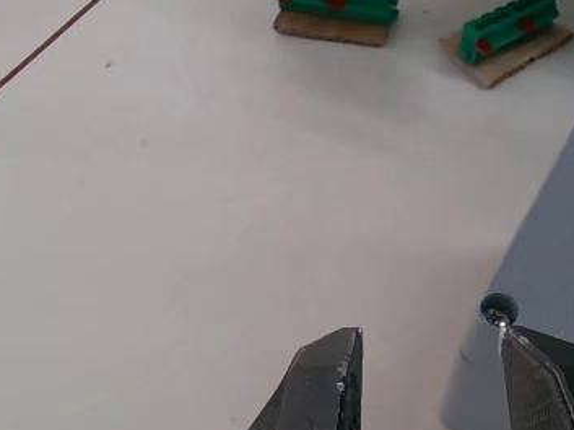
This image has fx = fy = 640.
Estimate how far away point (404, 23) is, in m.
0.283
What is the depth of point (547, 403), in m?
0.077
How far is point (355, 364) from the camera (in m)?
0.084
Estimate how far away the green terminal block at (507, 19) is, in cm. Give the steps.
Real span ≈ 1.6 cm
Edges: (501, 6), (519, 43)
Span in the image = √((519 - 501)² + (43 - 6)²) = 41 px
Distance = focal length · real span / span in the image = 640 · 1.6 / 41 = 25.0 cm
